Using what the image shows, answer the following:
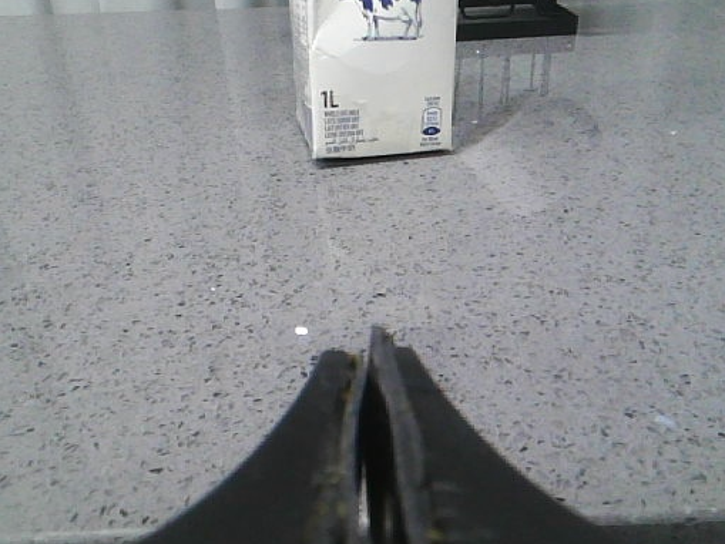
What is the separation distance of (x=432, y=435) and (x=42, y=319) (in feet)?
0.664

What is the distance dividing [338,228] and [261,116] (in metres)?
0.160

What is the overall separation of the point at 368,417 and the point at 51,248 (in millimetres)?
225

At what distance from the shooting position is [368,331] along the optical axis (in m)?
0.237

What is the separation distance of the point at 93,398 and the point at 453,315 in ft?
0.388

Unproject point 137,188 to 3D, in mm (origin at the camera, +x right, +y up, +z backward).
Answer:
(-110, 41, -342)

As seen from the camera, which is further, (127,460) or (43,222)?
(43,222)

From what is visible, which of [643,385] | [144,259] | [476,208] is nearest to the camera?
[643,385]

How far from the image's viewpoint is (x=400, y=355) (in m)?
0.115

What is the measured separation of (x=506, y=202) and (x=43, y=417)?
20.4 cm

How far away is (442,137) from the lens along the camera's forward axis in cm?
35.8

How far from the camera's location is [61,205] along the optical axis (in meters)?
0.328

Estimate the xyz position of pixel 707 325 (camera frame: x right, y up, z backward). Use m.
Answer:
(0.113, -0.017, -0.233)

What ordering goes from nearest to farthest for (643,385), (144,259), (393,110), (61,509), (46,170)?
1. (61,509)
2. (643,385)
3. (144,259)
4. (393,110)
5. (46,170)

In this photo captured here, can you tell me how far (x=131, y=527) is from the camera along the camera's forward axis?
17.4 centimetres

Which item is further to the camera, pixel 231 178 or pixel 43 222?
pixel 231 178

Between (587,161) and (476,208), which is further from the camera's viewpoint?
(587,161)

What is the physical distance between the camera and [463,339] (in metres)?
0.231

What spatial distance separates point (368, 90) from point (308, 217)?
0.243 feet

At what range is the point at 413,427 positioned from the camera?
9.0cm

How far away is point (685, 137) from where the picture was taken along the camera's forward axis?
37.1cm

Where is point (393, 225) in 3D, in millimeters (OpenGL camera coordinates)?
(14, 20, -300)

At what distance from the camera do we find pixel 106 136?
0.406 metres
